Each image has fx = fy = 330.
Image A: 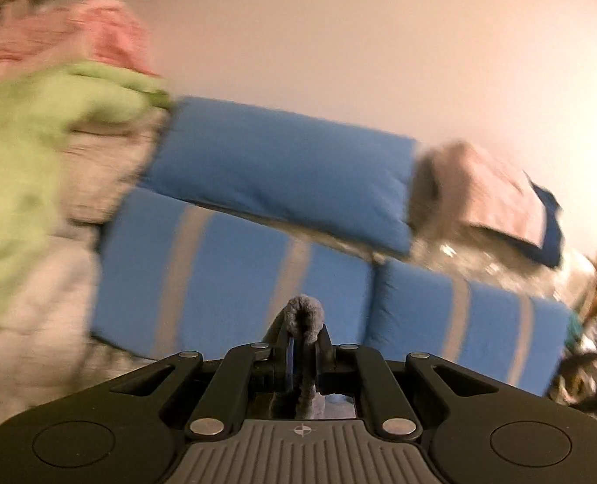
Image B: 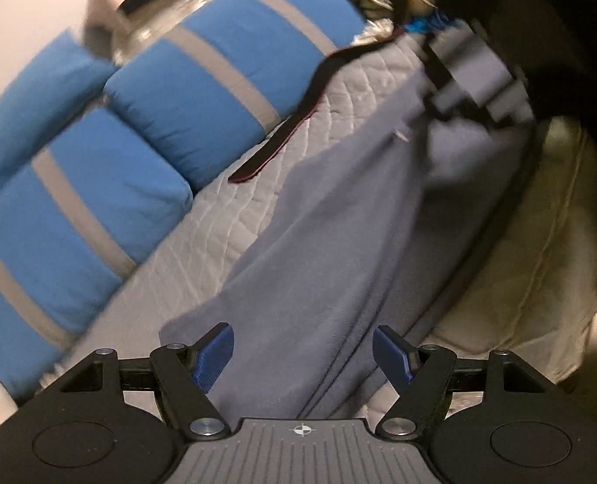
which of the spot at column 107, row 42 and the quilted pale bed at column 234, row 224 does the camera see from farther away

The spot at column 107, row 42.

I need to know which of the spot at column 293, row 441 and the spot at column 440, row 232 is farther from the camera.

I think the spot at column 440, row 232.

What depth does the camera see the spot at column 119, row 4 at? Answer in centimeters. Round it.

49 cm or so.

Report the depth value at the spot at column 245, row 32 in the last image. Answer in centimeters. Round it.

Depth: 58 cm.

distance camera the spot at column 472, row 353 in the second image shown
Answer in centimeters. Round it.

It's 17 cm away.

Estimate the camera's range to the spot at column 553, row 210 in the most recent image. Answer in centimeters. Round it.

It's 19 cm away.

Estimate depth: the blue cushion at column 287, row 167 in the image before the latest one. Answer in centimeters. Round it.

About 68 cm.

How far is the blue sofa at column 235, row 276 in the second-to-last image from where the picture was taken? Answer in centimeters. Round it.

About 60 cm from the camera.

